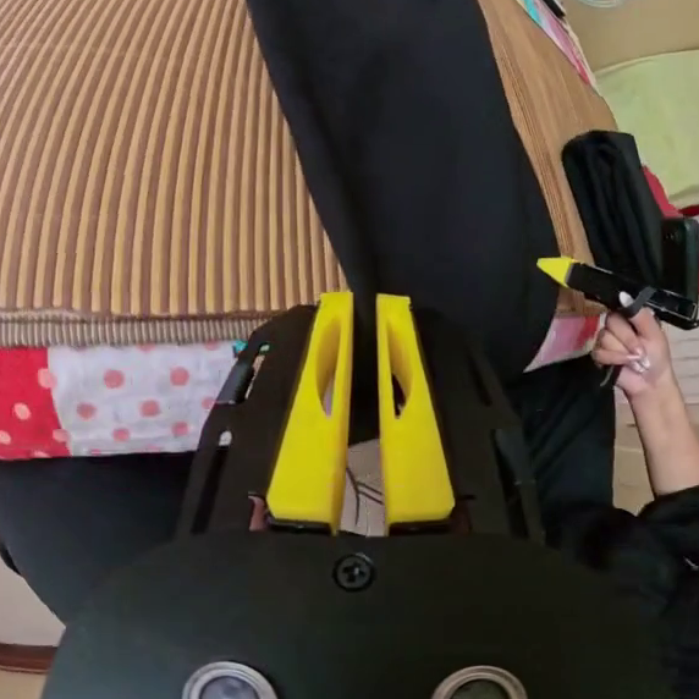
- Estimate, in the real 3D scene, the distance from pixel (181,416) to pixel (622,105). [m]
- 2.805m.
- Need depth of pixel (181,416) from the camera. [m]
- 0.183m.
- I want to know how far pixel (571,115) is from pixel (256,86). [m]
- 0.868m.
